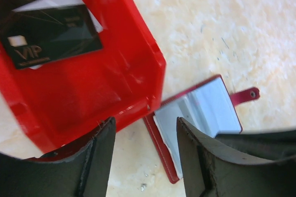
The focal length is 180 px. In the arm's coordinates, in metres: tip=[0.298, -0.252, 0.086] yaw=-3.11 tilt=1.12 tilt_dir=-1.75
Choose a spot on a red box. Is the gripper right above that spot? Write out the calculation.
Red box: pixel (91, 90)
Going straight down, the gripper lands at: (129, 124)
Offset right in the picture ≈ -0.038 m
Offset up in the picture ≈ 0.038 m
Picture right, in the arm's axes = (cos(yaw), sin(yaw)) = (cos(-3.11), sin(-3.11)) = (-1.000, -0.032)
Picture up, in the arm's axes = (-sin(yaw), cos(yaw)) = (0.032, -1.000)
Move = offset right × picture right + offset up × picture up = -0.038 × (-1.000, -0.032) + 0.038 × (0.032, -1.000) = (0.039, -0.037) m
New position = tip + move = (0.298, -0.252) + (0.039, -0.037) = (0.337, -0.289) m
Length of the move = √(0.039² + (-0.037)²) = 0.054 m
Lined up (within 0.02 m)? 0.054 ≥ 0.02, so no
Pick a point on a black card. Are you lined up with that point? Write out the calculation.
Black card: pixel (46, 35)
Going straight down, the gripper lands at: (129, 124)
Offset right in the picture ≈ -0.086 m
Offset up in the picture ≈ 0.083 m
Picture right, in the arm's axes = (cos(yaw), sin(yaw)) = (cos(-3.11), sin(-3.11)) = (-1.000, -0.032)
Picture up, in the arm's axes = (-sin(yaw), cos(yaw)) = (0.032, -1.000)
Move = offset right × picture right + offset up × picture up = -0.086 × (-1.000, -0.032) + 0.083 × (0.032, -1.000) = (0.089, -0.080) m
New position = tip + move = (0.298, -0.252) + (0.089, -0.080) = (0.387, -0.332) m
Length of the move = √(0.089² + (-0.080)²) = 0.120 m
Lined up (within 0.02 m)? 0.120 ≥ 0.02, so no
